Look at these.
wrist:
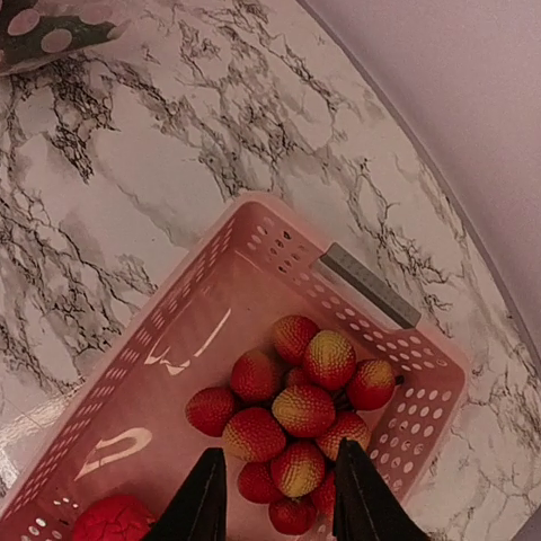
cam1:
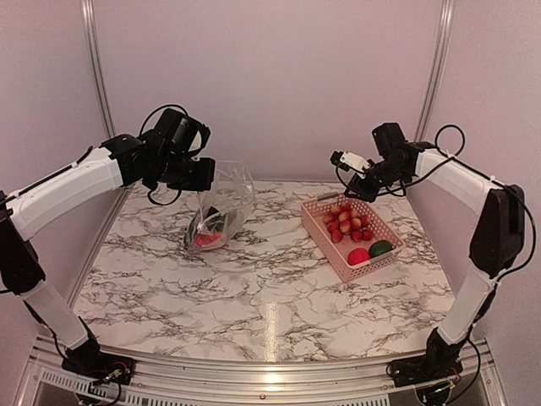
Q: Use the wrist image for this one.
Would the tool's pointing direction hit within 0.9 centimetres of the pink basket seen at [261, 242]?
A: No
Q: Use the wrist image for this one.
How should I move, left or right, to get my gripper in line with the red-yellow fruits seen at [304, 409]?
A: Right
